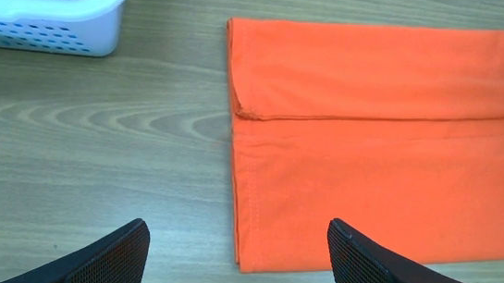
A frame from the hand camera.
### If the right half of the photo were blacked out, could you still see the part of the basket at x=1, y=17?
Yes.

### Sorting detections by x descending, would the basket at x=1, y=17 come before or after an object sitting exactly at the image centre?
After.

